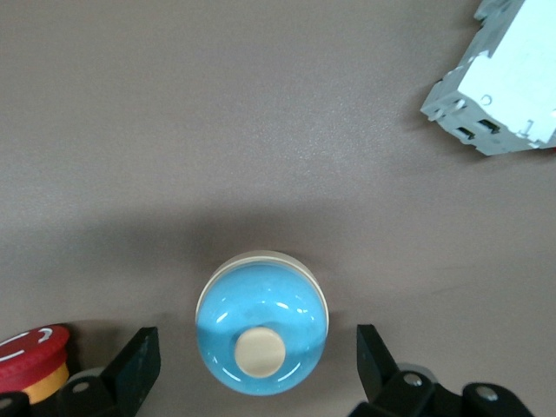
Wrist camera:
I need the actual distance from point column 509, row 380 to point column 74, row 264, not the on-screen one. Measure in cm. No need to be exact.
23 centimeters.
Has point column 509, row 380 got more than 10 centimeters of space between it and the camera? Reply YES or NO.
YES.
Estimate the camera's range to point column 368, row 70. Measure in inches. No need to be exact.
6 inches.
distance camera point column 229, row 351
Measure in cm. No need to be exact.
13 centimeters.
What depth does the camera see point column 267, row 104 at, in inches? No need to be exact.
6 inches.
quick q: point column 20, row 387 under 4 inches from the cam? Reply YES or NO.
NO.
